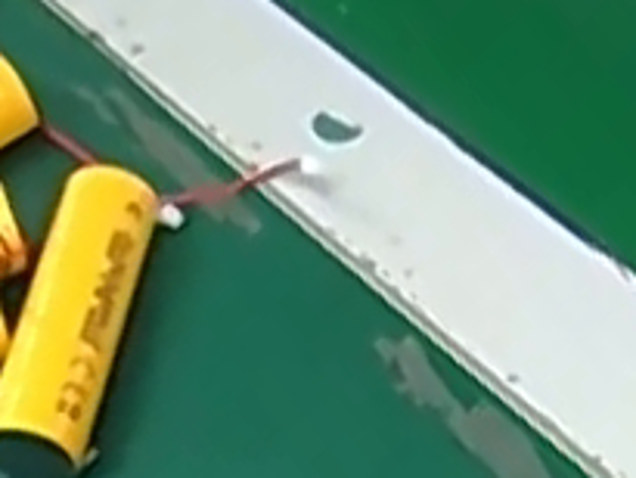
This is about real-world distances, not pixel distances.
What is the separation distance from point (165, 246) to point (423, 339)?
6.5 cm

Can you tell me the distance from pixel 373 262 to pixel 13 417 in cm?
9.1

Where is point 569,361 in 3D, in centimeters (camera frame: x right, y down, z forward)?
(5.5, 2.7, 40.0)

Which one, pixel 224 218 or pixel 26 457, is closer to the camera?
pixel 26 457

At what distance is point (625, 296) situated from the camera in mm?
417

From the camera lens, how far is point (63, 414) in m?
0.381

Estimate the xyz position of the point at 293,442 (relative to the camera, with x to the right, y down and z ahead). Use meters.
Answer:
(-0.005, 0.044, 0.396)

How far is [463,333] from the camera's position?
406mm

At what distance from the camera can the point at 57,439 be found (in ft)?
1.250

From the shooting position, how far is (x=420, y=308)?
16.23 inches

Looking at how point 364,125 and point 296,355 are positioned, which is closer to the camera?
point 296,355

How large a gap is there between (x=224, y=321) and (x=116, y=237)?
3.1 centimetres

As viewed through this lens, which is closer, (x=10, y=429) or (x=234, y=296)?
(x=10, y=429)

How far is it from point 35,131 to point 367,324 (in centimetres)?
9.9

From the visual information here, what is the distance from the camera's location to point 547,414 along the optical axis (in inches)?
15.38

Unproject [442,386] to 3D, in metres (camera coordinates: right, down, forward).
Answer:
(0.027, 0.032, 0.398)

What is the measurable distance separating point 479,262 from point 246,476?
0.074m

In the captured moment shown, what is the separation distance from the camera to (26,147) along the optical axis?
44.7 cm

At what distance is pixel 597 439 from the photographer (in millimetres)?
387

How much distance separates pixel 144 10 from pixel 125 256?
3.63 inches

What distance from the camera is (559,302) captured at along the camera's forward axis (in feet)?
1.355
